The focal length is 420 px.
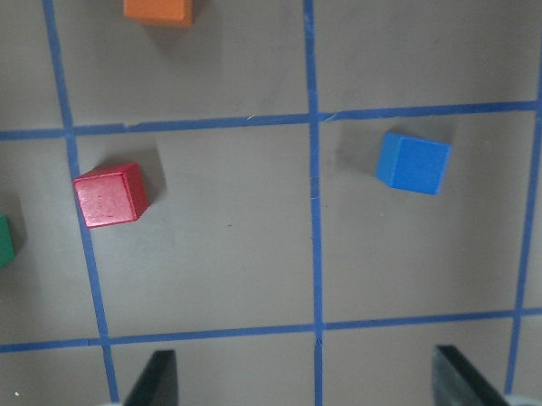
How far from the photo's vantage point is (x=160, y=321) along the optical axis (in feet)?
1.585

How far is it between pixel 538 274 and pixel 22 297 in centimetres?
59.2

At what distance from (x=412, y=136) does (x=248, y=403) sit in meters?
0.370

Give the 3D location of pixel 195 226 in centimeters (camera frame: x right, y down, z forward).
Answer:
(-8.1, 2.6, 45.6)

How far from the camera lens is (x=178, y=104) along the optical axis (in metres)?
0.423

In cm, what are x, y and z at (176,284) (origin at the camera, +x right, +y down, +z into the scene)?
(-10.6, 9.1, 47.2)

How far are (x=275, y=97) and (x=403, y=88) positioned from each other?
13.0 centimetres

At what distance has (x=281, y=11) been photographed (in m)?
0.405

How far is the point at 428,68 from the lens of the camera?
424mm

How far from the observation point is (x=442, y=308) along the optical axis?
0.495m

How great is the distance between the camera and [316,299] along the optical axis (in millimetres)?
485

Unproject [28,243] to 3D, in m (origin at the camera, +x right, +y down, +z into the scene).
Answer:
(-0.261, 0.044, 0.452)

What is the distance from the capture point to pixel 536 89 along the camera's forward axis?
0.435m

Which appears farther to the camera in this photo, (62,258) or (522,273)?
(522,273)

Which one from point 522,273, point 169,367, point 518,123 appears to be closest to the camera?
point 169,367

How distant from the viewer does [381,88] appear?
42.7cm

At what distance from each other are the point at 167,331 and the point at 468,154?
1.272 feet

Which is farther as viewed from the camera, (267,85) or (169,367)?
(267,85)

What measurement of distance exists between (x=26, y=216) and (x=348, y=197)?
0.344 metres

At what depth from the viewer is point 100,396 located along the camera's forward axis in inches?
19.85

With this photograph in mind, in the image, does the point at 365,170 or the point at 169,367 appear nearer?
the point at 169,367

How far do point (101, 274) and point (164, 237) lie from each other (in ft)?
0.272

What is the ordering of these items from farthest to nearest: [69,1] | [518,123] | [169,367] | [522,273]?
1. [522,273]
2. [518,123]
3. [69,1]
4. [169,367]
